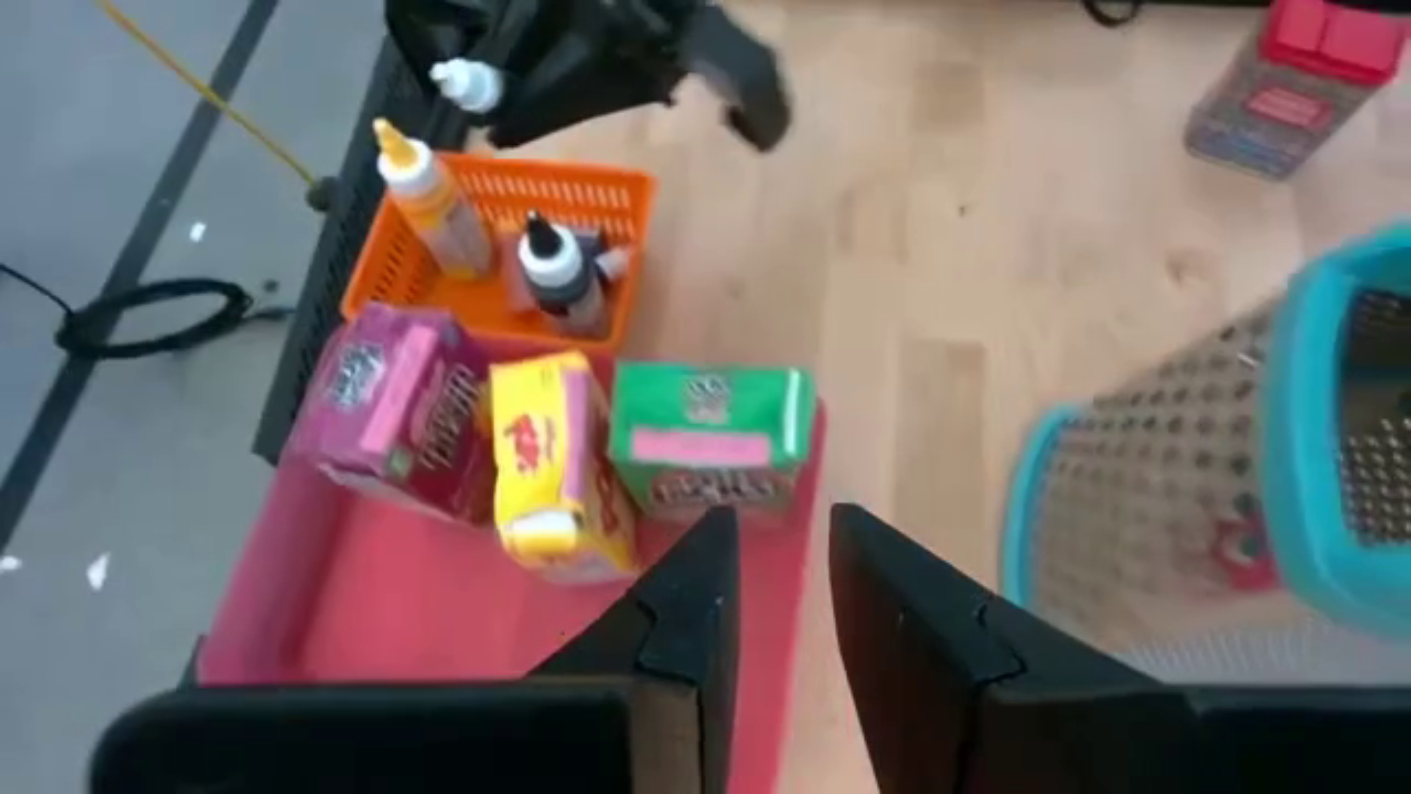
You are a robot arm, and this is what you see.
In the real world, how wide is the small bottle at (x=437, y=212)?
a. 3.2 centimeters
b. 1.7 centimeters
a
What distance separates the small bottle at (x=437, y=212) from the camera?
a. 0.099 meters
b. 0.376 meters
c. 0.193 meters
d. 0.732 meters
b
